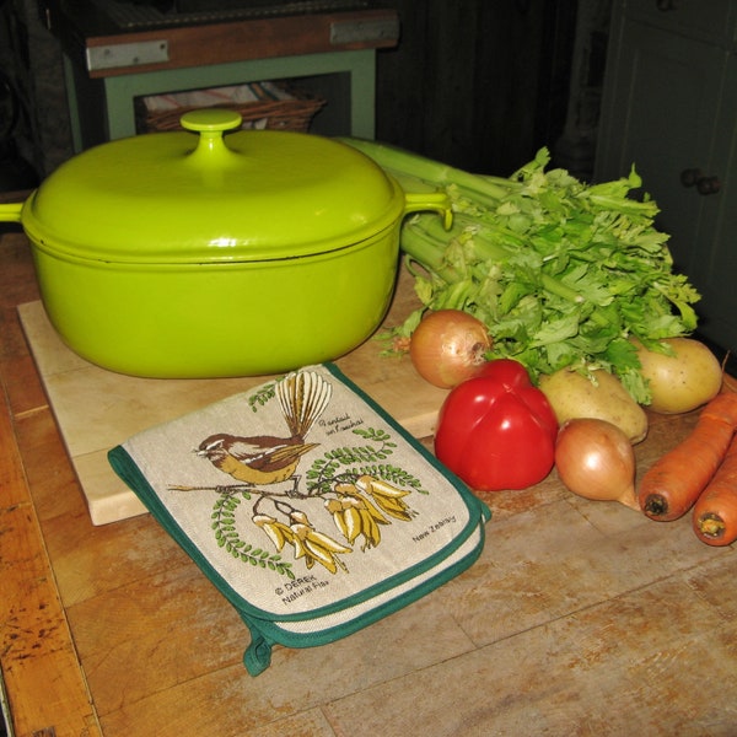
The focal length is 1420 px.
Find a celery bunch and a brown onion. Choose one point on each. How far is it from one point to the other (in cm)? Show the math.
Celery bunch: pixel (544, 264), depth ~ 107.4 cm
Brown onion: pixel (596, 461), depth ~ 96.3 cm
Difference in the image plane ~ 14.3 cm
Depth difference = 107.4 - 96.3 = 11.1 cm
Total distance = sqrt(difference in the image plane**2 + depth difference**2) = sqrt(14.3**2 + 11.1**2) = 18.1 cm
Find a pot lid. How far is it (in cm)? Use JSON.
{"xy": [210, 197], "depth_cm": 100.1}
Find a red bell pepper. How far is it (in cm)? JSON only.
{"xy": [498, 430], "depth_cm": 97.0}
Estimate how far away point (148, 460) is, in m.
0.97
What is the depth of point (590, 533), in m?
0.96
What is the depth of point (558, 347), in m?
1.03
